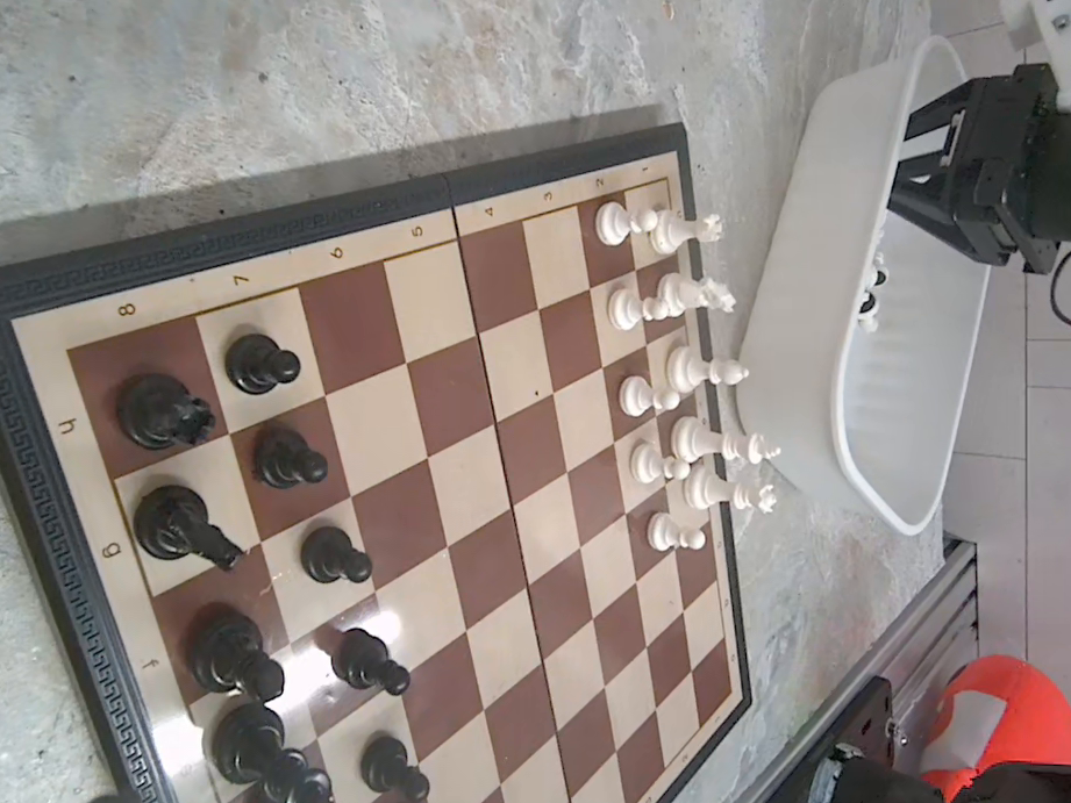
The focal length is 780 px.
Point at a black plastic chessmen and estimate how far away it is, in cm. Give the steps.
Pixel: (168, 416)
Edge pixels: (119, 418), (207, 403)
Apparent size = sqrt((207 - 119)^2 + (418 - 403)^2) = 89 px
Actual size ≈ 2.1 cm
Depth = focal length * actual size / apparent size = 780 * 2.1 / 89 = 18.4 cm
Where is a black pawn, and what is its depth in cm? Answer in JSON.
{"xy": [261, 363], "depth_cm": 20.8}
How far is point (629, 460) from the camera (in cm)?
33.9
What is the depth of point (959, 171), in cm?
38.5
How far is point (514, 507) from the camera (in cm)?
29.2
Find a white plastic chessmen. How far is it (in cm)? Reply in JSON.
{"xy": [686, 367], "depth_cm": 35.0}
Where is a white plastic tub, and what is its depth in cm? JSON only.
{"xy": [895, 378], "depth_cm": 50.8}
